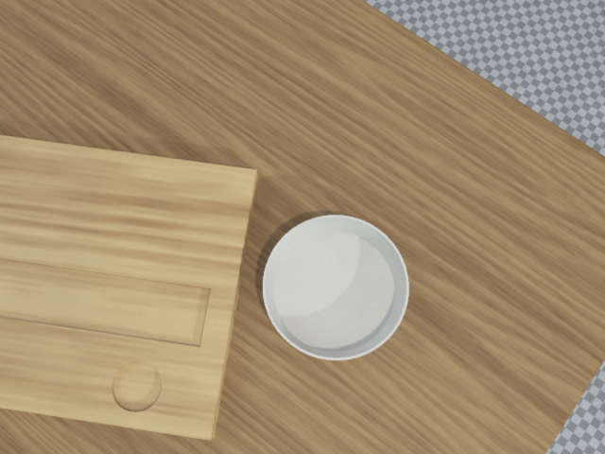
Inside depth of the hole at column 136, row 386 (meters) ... 0.003
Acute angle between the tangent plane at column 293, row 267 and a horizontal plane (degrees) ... 0
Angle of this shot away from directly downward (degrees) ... 14
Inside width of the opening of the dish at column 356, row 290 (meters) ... 0.062
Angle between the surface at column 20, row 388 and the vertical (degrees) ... 90
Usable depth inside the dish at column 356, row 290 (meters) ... 0.015
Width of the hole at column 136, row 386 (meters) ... 0.022
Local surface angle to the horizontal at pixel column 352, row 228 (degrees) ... 77
